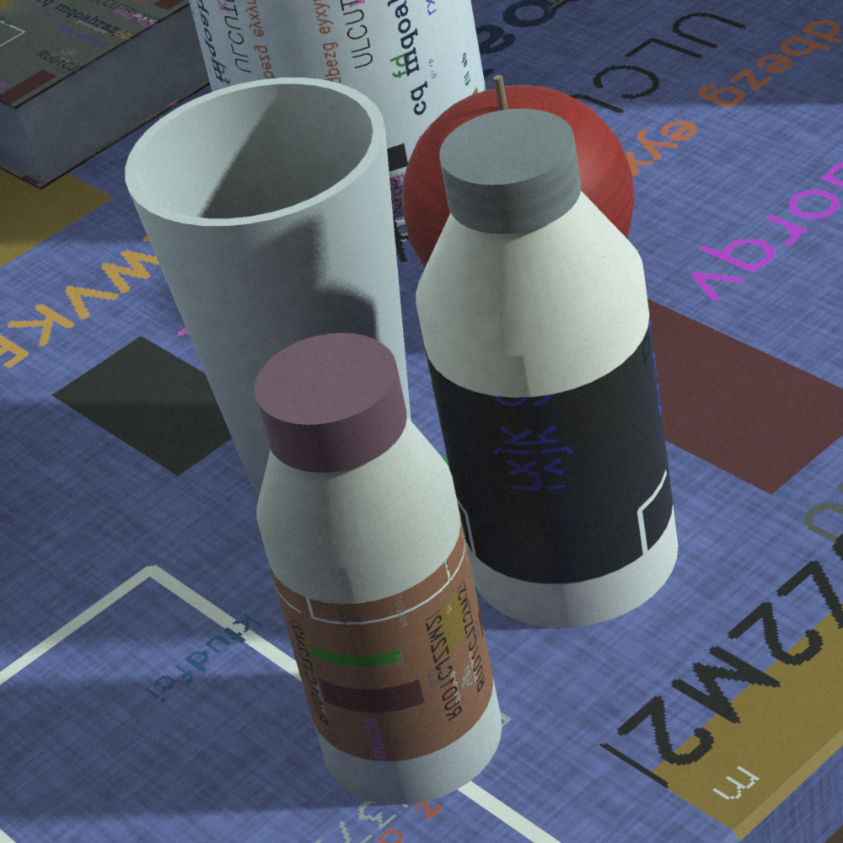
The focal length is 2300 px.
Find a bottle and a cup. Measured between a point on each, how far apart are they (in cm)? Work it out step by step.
Bottle: at (545, 380), depth: about 51.4 cm
Cup: at (277, 255), depth: about 54.6 cm
Gap in the image plane: about 6.9 cm
Depth gap = 54.6 - 51.4 = 3.2 cm
Total distance = sqrt(gap in the image plane^2 + depth gap^2) = sqrt(6.9^2 + 3.2^2) = 7.6 cm
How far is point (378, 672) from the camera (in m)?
0.500
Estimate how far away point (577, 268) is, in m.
0.508
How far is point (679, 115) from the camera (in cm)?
73.1
